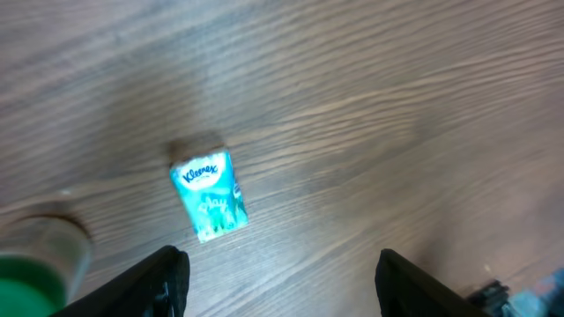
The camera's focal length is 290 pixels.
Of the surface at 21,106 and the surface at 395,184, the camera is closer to the surface at 21,106.
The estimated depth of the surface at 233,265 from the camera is 304 millimetres.
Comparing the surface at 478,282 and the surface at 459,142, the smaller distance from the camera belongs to the surface at 459,142.
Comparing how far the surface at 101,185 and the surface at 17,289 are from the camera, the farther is the surface at 101,185.
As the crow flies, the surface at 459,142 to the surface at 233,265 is 317 millimetres.
